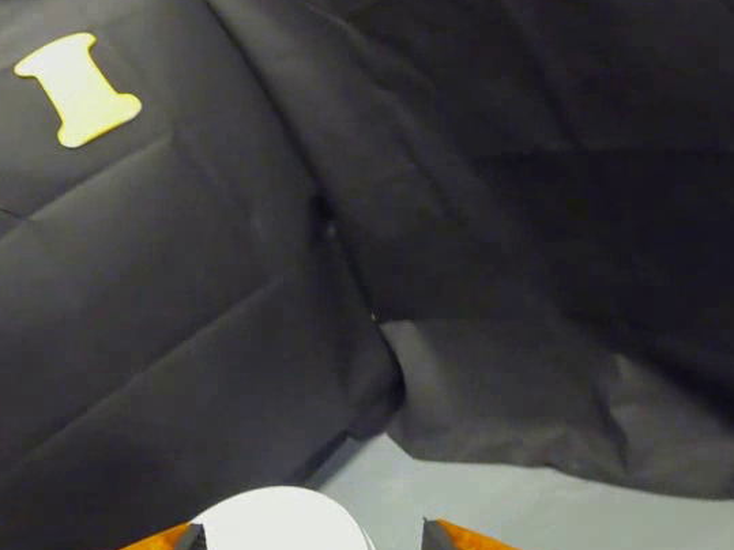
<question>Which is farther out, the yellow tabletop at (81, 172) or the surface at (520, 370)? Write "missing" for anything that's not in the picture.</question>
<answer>missing</answer>
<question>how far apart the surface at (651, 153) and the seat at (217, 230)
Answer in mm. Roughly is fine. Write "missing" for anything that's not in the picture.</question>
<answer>missing</answer>
<question>What's the depth of the surface at (237, 470) in this frame? Answer in mm. Roughly is fine.</question>
<answer>775 mm</answer>
<question>is the pale floor at (618, 531) further away than 290 mm from cam
(yes/no)
Write "missing" for anything that's not in the picture.</question>
<answer>yes</answer>
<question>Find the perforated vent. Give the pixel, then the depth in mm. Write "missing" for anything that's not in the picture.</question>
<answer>missing</answer>
